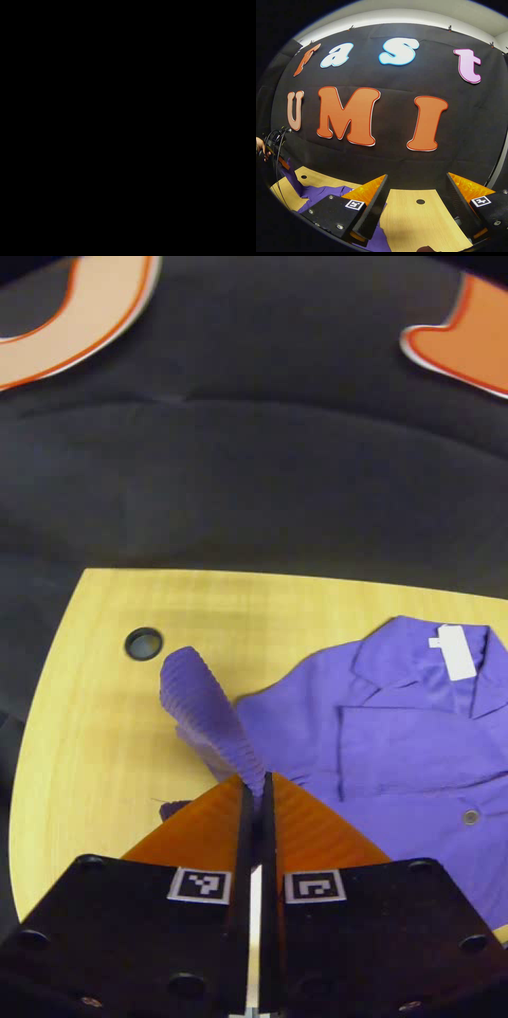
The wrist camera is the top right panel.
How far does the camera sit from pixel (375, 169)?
60.6 cm.

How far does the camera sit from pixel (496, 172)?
41.5 cm.

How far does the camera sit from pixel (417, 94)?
46.6 cm.

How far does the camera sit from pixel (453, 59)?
40.7 cm.

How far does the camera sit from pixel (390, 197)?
58.1 cm.

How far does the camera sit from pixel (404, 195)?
59.3 cm.

